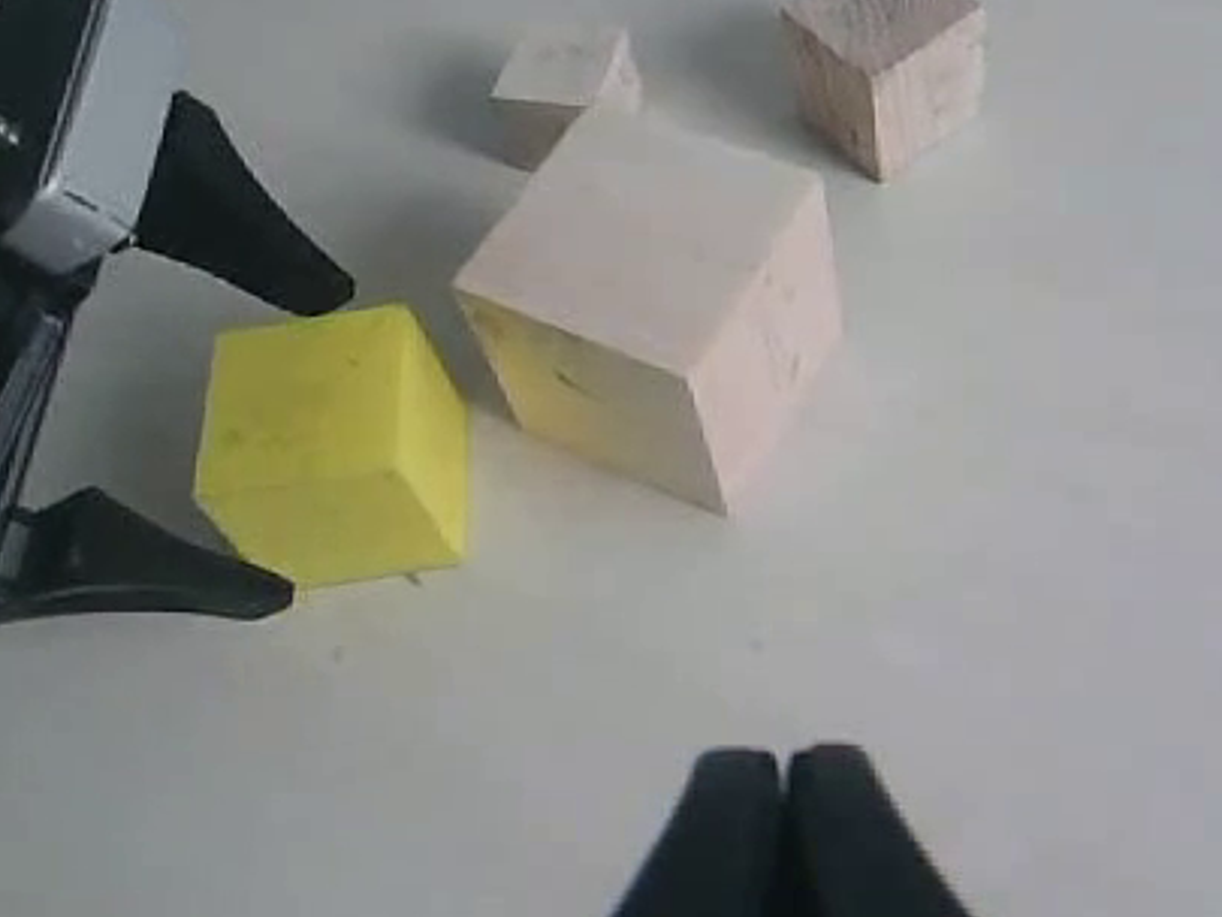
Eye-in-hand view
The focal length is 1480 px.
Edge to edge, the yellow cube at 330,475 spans 8 centimeters.
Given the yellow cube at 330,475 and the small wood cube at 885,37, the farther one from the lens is the small wood cube.
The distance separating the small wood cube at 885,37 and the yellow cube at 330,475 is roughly 23 centimeters.
